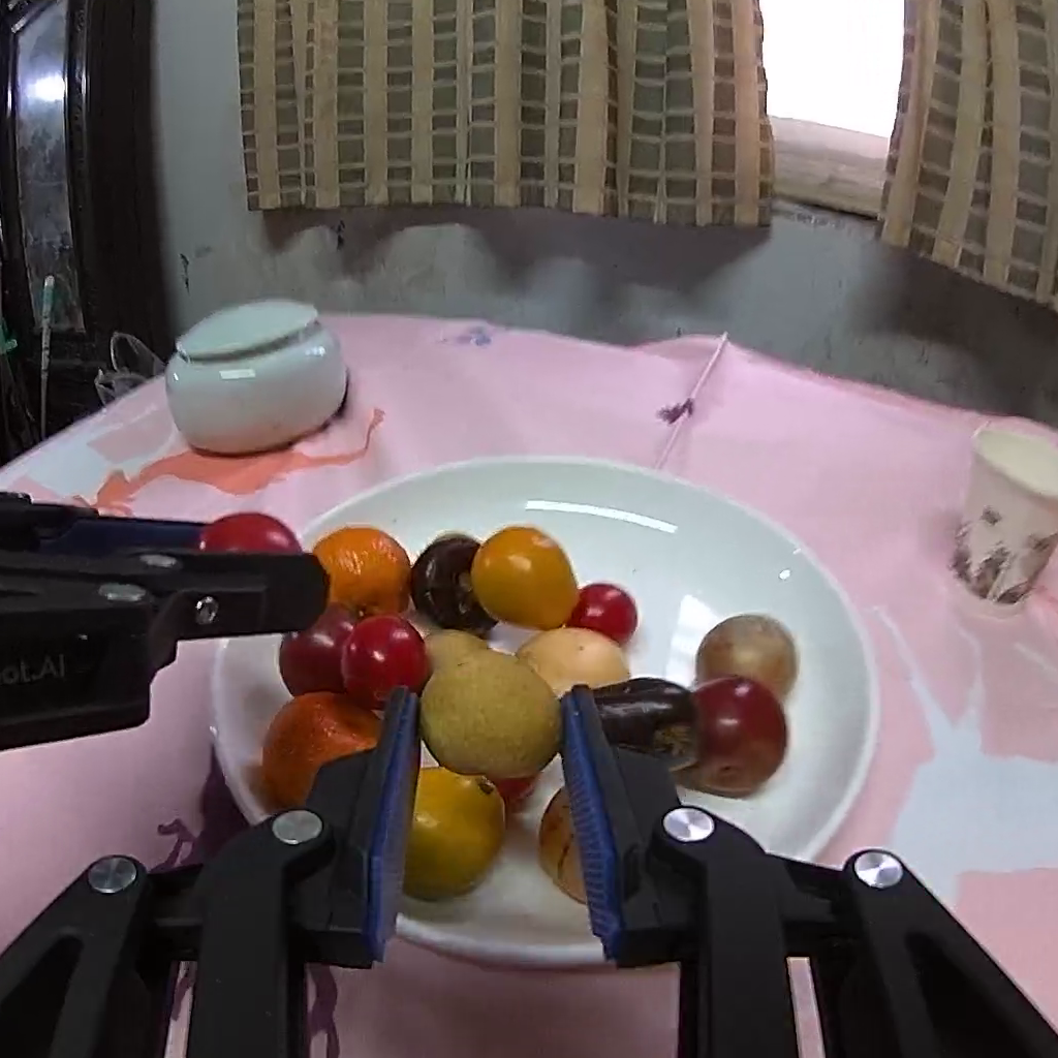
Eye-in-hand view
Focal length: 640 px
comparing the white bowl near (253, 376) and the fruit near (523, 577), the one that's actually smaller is the fruit.
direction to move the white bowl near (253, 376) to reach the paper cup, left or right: right
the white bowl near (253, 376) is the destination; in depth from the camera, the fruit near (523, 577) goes farther
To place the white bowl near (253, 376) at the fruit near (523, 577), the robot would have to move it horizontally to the right in the image.
